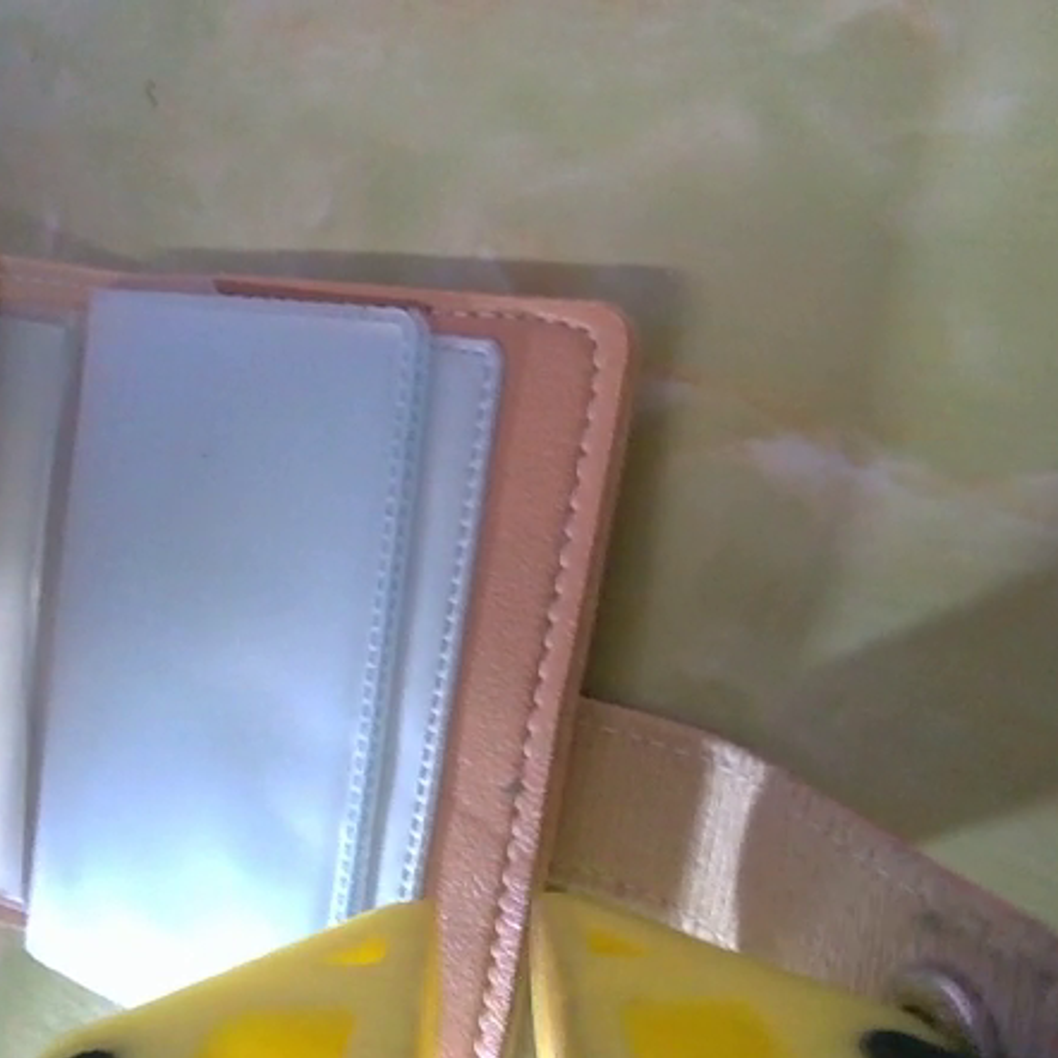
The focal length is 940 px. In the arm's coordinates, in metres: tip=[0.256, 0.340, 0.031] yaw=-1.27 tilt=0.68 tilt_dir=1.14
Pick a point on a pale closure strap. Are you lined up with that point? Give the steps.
Pale closure strap: at (683, 827)
Going straight down, the gripper lands at: (535, 908)
Gap right in the picture: about 0.016 m
Gap up in the picture: about 0.011 m
Picture right, in the arm's axes = (cos(yaw), sin(yaw)) = (cos(-1.27), sin(-1.27)) = (0.296, -0.955)
Picture up, in the arm's axes = (-sin(yaw), cos(yaw)) = (0.955, 0.296)
Move = gap right * picture right + gap up * picture up = 0.016 * (0.296, -0.955) + 0.011 * (0.955, 0.296) = (0.015, -0.012) m
Goal = tip + move = (0.256, 0.340) + (0.015, -0.012) = (0.271, 0.328) m
Length of the move = sqrt(0.015^2 + (-0.012)^2) = 0.019 m
Lined up (within 0.02 m)? 0.019 < 0.02, so yes
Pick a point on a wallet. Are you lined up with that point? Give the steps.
Wallet: at (144, 611)
Going straight down, the gripper lands at: (535, 908)
Gap right in the picture: about -0.051 m
Gap up in the picture: about 0.034 m
Picture right, in the arm's axes = (cos(yaw), sin(yaw)) = (cos(-1.27), sin(-1.27)) = (0.296, -0.955)
Picture up, in the arm's axes = (-sin(yaw), cos(yaw)) = (0.955, 0.296)
Move = gap right * picture right + gap up * picture up = -0.051 * (0.296, -0.955) + 0.034 * (0.955, 0.296) = (0.017, 0.059) m
Goal = tip + move = (0.256, 0.340) + (0.017, 0.059) = (0.273, 0.399) m
Length of the move = sqrt(0.017^2 + 0.059^2) = 0.061 m
Lined up (within 0.02 m)? 0.061 >= 0.02, so no
